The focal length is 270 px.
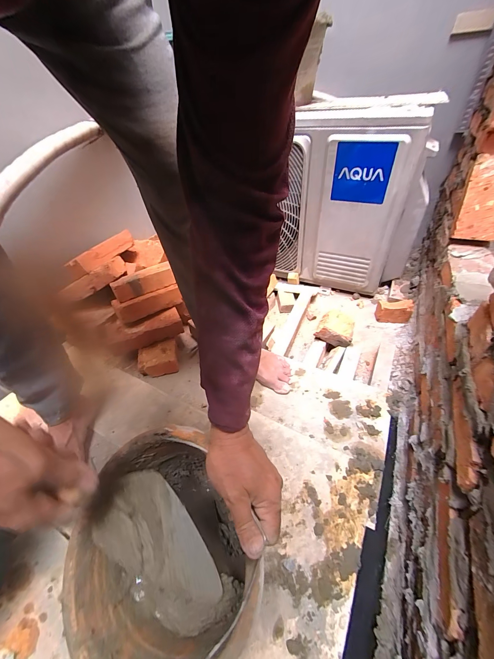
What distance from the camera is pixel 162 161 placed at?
1.181ft

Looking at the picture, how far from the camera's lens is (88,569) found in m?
0.332

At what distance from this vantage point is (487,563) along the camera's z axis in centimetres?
25.7

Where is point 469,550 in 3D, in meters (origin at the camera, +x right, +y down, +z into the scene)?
(0.241, 0.239, 0.290)

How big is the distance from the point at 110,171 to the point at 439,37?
1040 mm

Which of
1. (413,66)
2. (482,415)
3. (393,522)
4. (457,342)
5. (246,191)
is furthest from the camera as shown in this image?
(413,66)

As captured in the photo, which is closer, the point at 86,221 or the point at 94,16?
the point at 94,16

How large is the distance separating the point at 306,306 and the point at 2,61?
95.0 centimetres

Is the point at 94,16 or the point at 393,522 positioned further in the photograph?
the point at 393,522

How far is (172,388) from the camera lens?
2.230 ft

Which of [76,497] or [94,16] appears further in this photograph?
[94,16]

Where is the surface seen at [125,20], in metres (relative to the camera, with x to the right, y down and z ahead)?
(-0.138, -0.350, 0.303)

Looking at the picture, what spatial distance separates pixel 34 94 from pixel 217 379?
82.6 cm

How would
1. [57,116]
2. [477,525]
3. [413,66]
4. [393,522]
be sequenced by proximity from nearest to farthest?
[477,525] < [393,522] < [57,116] < [413,66]

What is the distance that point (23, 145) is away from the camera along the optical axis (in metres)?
0.627

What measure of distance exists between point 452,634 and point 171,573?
302 millimetres

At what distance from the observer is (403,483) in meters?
0.534

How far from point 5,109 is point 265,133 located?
745 mm

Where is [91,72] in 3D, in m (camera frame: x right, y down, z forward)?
(-0.185, -0.306, 0.319)

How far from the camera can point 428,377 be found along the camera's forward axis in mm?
574

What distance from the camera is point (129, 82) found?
32.1 centimetres

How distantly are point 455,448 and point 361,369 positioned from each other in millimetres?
401

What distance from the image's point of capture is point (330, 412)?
1.999 ft
